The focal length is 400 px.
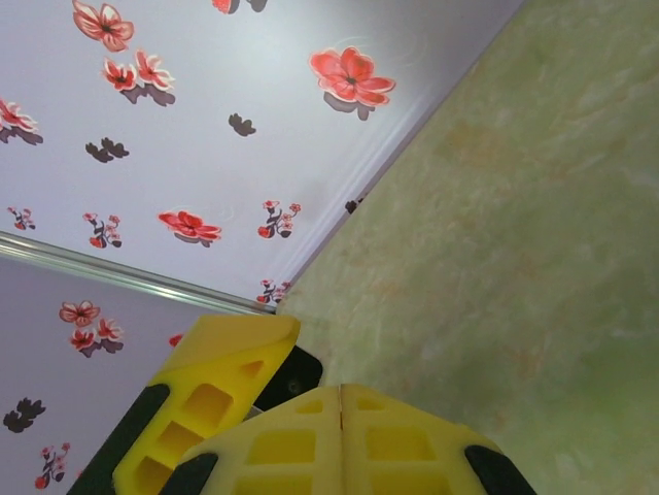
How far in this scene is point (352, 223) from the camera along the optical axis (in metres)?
0.670

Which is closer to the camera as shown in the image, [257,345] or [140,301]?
[257,345]

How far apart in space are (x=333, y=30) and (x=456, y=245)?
0.306 meters

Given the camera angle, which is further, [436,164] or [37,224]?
[37,224]

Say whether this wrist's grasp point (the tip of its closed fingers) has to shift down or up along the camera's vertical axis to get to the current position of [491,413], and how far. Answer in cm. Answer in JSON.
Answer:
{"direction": "down", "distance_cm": 9.0}

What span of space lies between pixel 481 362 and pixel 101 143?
0.632 meters

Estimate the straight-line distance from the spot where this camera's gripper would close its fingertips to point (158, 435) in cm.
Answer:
4.7

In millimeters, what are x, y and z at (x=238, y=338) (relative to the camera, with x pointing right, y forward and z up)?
(-26, 112, -25)

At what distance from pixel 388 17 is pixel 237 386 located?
493 mm

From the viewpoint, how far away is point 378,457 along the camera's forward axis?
0.073 m

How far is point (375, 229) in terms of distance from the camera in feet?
1.922

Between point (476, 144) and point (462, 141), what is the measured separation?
2.6cm

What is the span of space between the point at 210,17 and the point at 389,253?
0.367 metres

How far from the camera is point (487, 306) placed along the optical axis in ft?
1.129

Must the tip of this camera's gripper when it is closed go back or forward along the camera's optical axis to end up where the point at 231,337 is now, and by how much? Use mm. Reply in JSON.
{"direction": "forward", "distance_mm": 21}

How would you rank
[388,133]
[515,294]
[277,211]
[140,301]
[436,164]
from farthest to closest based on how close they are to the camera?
[140,301], [277,211], [388,133], [436,164], [515,294]

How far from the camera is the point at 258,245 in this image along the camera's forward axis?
0.813m

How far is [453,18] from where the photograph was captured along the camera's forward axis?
0.475m

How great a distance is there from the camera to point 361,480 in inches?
2.24

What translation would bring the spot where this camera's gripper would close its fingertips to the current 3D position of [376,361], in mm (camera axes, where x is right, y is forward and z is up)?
(50, 381, -97)

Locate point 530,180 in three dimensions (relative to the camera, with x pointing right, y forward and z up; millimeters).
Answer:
(171, 343, 58)

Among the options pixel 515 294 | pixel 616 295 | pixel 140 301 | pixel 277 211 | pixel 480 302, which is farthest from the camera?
pixel 140 301

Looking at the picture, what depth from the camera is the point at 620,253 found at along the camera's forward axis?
255 mm

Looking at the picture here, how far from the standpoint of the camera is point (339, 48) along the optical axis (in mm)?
509

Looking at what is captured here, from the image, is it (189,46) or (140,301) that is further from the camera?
(140,301)

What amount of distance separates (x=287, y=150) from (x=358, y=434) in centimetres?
59.8

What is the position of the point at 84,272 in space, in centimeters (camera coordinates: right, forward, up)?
(-51.9, 83.5, -5.1)
